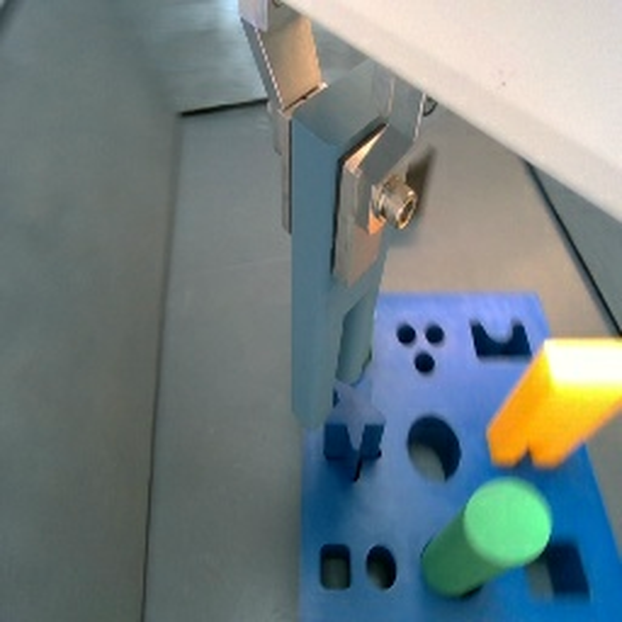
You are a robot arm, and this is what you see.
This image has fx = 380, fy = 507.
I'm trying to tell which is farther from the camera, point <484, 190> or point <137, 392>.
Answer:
Point <484, 190> is deeper.
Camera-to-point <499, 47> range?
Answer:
The depth is 6.5 centimeters.
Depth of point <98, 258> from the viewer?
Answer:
The depth is 39.5 centimeters.
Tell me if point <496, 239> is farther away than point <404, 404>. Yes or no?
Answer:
Yes.
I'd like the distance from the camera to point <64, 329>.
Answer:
34.0 centimeters.
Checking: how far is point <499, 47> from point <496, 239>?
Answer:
Somewhere around 45.6 centimeters.
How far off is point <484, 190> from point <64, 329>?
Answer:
50.7 centimeters
